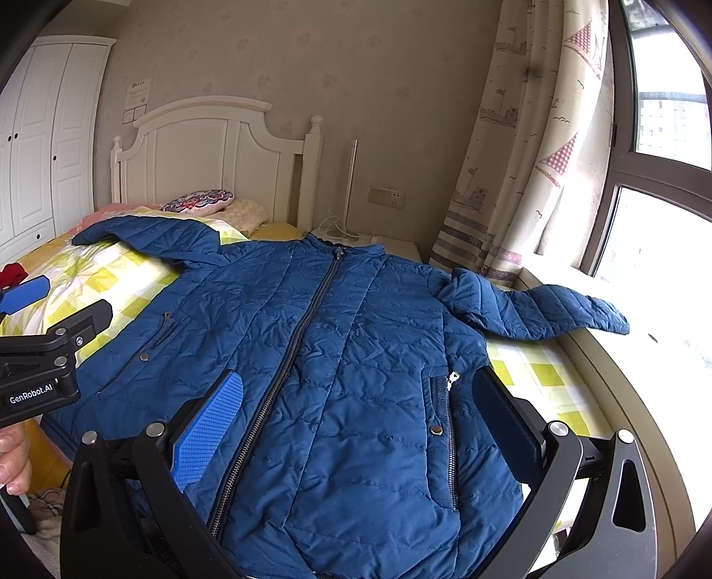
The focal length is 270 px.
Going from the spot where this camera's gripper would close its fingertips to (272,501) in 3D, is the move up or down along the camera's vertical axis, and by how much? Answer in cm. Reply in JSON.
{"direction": "down", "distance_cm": 11.0}

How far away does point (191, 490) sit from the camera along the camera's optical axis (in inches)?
5.36

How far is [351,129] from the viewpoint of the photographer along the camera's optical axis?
1.086 meters

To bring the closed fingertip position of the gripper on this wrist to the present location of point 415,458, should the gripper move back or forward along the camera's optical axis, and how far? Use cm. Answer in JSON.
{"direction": "forward", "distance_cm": 7.4}

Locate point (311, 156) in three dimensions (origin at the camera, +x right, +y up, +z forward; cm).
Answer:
(-20.2, 61.2, 111.0)

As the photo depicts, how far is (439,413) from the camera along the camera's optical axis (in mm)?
257

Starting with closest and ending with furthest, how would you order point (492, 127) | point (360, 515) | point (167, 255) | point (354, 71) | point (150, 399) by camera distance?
point (360, 515), point (150, 399), point (167, 255), point (492, 127), point (354, 71)

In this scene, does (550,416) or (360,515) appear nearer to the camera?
(360,515)

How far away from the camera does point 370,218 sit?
1.268 meters

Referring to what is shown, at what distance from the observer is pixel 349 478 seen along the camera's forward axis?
17.5 cm

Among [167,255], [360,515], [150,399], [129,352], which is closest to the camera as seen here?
[360,515]

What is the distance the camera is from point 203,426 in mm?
73

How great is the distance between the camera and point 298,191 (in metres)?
1.196

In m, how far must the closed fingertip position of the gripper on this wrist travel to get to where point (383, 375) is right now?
0.174

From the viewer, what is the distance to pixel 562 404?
0.289 metres

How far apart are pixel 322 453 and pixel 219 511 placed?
9.8cm

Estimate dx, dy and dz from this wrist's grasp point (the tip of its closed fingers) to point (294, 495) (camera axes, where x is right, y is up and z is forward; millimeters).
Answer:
(-46, -107, 24)

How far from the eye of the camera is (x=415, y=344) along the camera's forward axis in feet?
1.134

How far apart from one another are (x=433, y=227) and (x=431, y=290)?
2.799 ft

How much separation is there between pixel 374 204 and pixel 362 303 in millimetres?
922

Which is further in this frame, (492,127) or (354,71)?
(354,71)

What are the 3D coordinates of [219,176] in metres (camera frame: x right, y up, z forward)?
(-0.692, 0.590, 1.172)

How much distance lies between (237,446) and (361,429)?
10.8 cm

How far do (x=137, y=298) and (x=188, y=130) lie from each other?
1219 mm

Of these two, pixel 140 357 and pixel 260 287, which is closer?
pixel 140 357

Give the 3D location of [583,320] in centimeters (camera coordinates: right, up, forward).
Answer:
(40.6, -4.9, 36.7)

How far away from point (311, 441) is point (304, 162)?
1.181m
